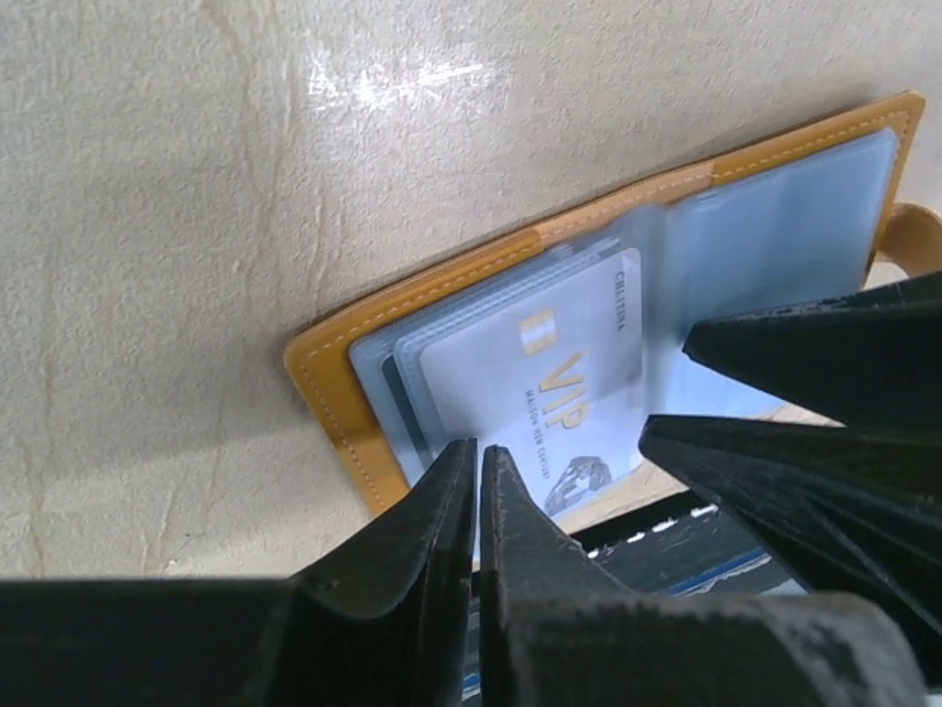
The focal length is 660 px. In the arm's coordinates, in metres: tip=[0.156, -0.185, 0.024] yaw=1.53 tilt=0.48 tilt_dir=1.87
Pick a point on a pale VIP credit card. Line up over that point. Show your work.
Pale VIP credit card: at (534, 376)
Where the gripper would land: (465, 431)
Error right in the picture ≈ 0.019 m
Error up in the picture ≈ 0.010 m
Picture right, in the arm's axes = (cos(yaw), sin(yaw)) = (cos(1.53), sin(1.53)) = (0.041, 0.999)
Picture up, in the arm's axes = (-sin(yaw), cos(yaw)) = (-0.999, 0.041)
Move = error right × picture right + error up × picture up = 0.019 × (0.041, 0.999) + 0.010 × (-0.999, 0.041) = (-0.009, 0.019) m
Target = tip + move = (0.156, -0.185) + (-0.009, 0.019) = (0.147, -0.166) m
Length of the move = √((-0.009)² + 0.019²) = 0.021 m
Lined up before moving (within 0.02 m)? 0.021 ≥ 0.02, so no
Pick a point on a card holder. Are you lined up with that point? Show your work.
Card holder: at (318, 364)
Where the gripper would land: (465, 431)
Error right in the picture ≈ -0.028 m
Error up in the picture ≈ 0.027 m
Picture right, in the arm's axes = (cos(yaw), sin(yaw)) = (cos(1.53), sin(1.53)) = (0.041, 0.999)
Picture up, in the arm's axes = (-sin(yaw), cos(yaw)) = (-0.999, 0.041)
Move = error right × picture right + error up × picture up = -0.028 × (0.041, 0.999) + 0.027 × (-0.999, 0.041) = (-0.028, -0.027) m
Target = tip + move = (0.156, -0.185) + (-0.028, -0.027) = (0.128, -0.212) m
Length of the move = √((-0.028)² + (-0.027)²) = 0.039 m
Lined up (within 0.02 m)? 0.039 ≥ 0.02, so no
